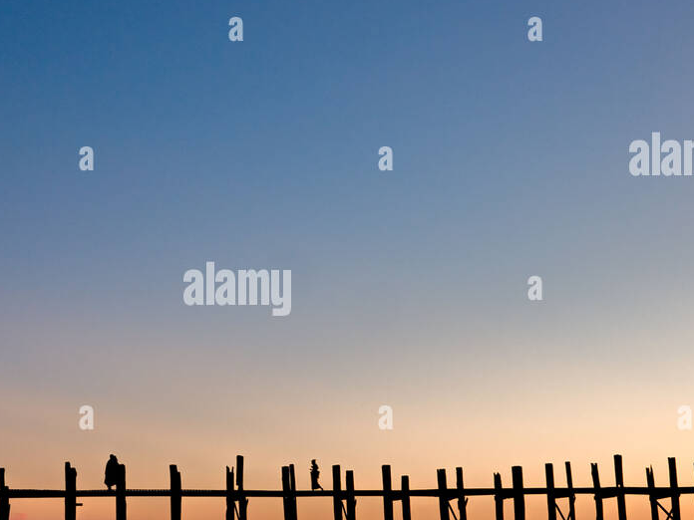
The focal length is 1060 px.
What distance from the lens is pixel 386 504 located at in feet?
107

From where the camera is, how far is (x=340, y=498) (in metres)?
32.8

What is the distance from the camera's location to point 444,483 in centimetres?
3373

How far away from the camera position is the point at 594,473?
3743 cm

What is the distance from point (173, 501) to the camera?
29.9 meters
